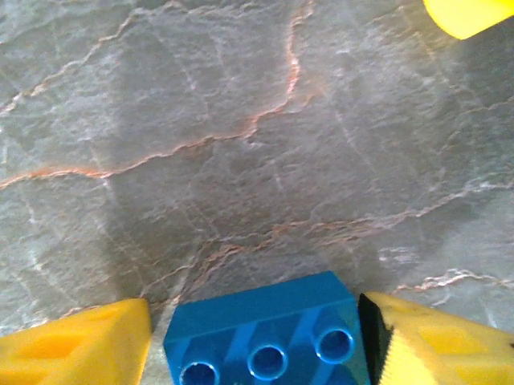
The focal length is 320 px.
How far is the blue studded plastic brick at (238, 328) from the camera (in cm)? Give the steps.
Physical span ≈ 4.8 cm
Endpoints: (169, 328), (359, 328)
Span in pixels = 359 - 169 = 190 px
Distance from the camera = focal length × physical span / span in pixels = 320 × 4.8 / 190 = 8.1 cm
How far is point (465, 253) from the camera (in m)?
0.097
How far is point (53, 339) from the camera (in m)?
0.069
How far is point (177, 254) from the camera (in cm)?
9.1
